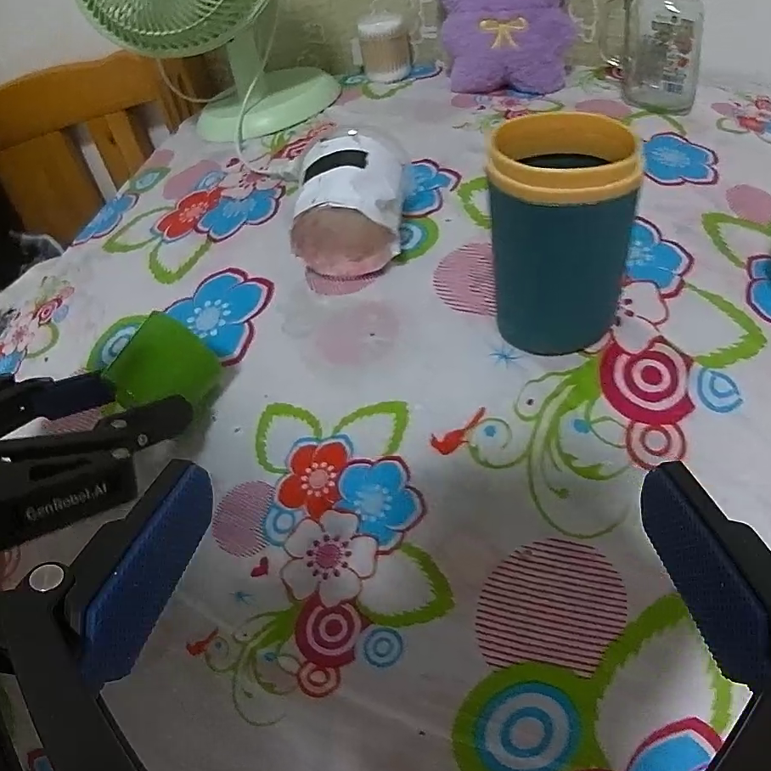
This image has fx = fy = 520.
Suppose a robot drags the green cup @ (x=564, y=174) a little to the left. Relative to the image, is that toward the centre or away from the centre?
toward the centre
Swinging the camera left or right: which one points it more at the green cup?
right
